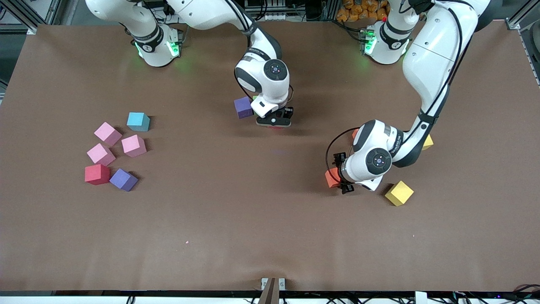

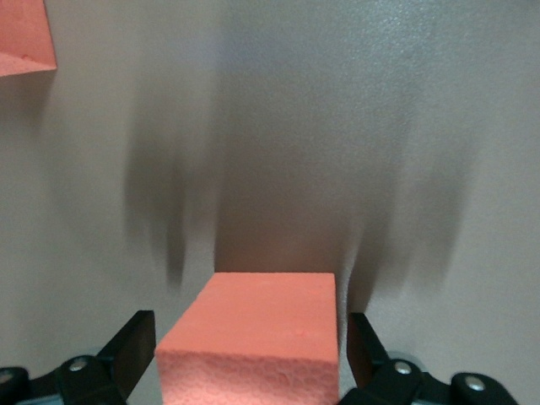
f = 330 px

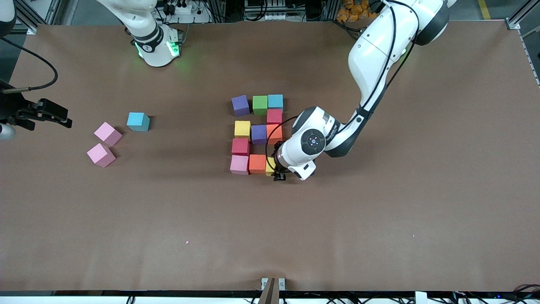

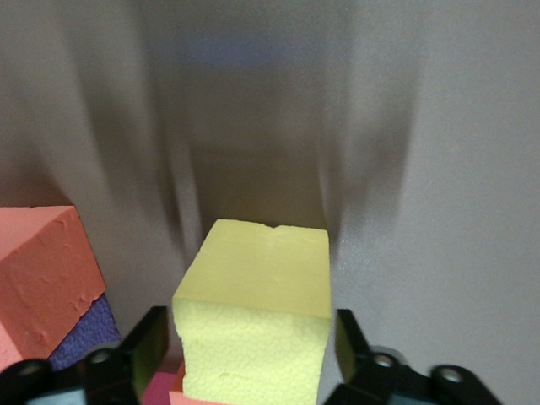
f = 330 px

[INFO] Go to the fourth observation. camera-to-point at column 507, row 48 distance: 12 centimeters
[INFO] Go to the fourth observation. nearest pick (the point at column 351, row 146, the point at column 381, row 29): The point at column 381, row 29
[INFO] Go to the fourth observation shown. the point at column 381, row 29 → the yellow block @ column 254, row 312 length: 12 centimeters
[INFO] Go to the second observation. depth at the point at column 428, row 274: 15 centimeters
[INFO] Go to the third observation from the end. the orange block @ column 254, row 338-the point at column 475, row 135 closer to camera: The orange block @ column 254, row 338
